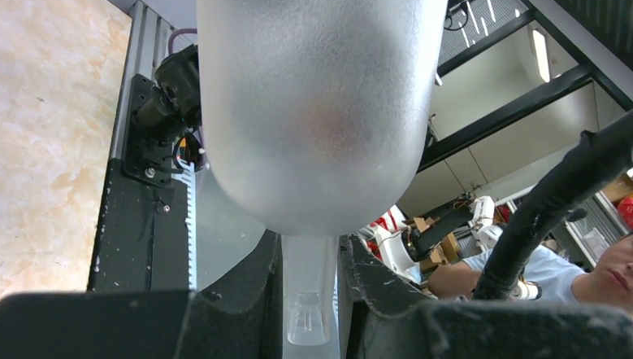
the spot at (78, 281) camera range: 13.4 inches
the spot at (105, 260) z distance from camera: 14.7 inches
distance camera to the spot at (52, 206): 14.0 inches
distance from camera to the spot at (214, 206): 22.2 inches
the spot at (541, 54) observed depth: 174.9 inches
